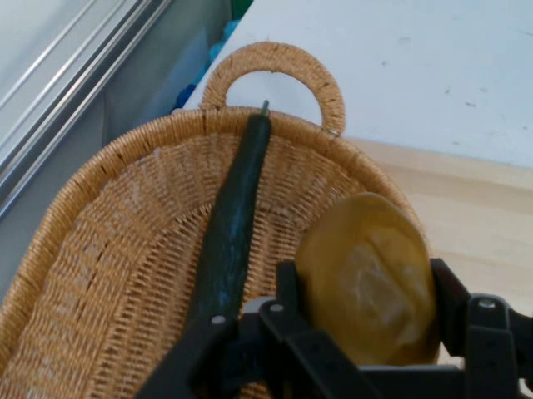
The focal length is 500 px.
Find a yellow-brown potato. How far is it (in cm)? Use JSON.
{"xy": [370, 279], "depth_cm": 15.6}
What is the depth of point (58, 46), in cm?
53.7
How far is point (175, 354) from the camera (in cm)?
11.7
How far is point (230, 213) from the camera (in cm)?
34.3
